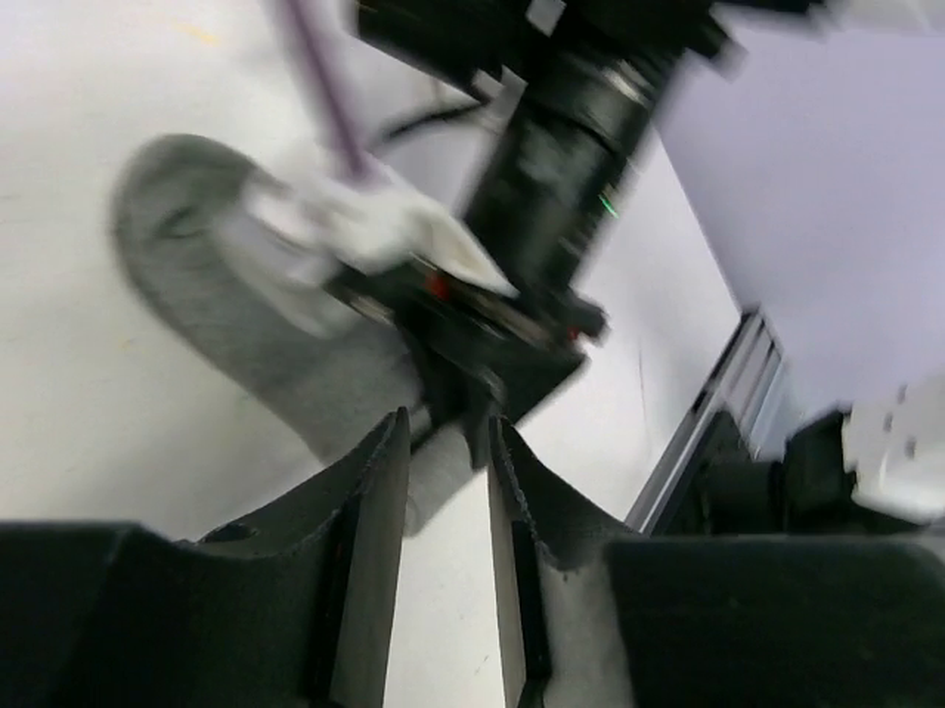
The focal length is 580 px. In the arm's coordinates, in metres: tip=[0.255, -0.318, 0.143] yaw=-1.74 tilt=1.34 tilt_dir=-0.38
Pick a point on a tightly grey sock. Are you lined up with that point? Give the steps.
Tightly grey sock: at (332, 387)
Where the gripper would land if it went straight down: (248, 482)
Gap right in the image ≈ 0.033 m
Gap up in the image ≈ 0.049 m
Image right, in the arm's axes = (cos(yaw), sin(yaw)) = (cos(-1.74), sin(-1.74)) = (-0.168, -0.986)
Image up, in the arm's axes = (-sin(yaw), cos(yaw)) = (0.986, -0.168)
Move = gap right * image right + gap up * image up = 0.033 * (-0.168, -0.986) + 0.049 * (0.986, -0.168) = (0.043, -0.041) m
New position = tip + move = (0.255, -0.318) + (0.043, -0.041) = (0.298, -0.359) m
Distance to move = sqrt(0.043^2 + (-0.041)^2) = 0.059 m
Lined up (within 0.02 m)? 0.059 >= 0.02, so no
